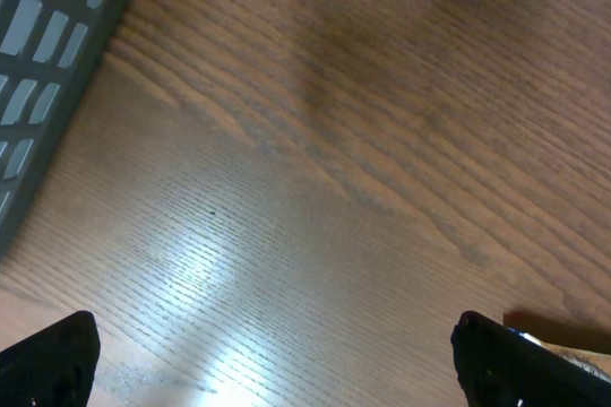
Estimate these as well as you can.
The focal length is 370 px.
- Where is the grey slatted plastic basket at (3, 54) vertically relative to where my hand is pointing, in the wrist camera image? Roughly is fine.
- 62 mm up.
- Where does the grey slatted plastic basket at (3, 54) sit laterally compared with the fingertips? Roughly is fine.
- 112 mm left.
- Moving forward 120 mm along where it's aimed, does the hand stay short of the grey slatted plastic basket at (3, 54)?
- No.
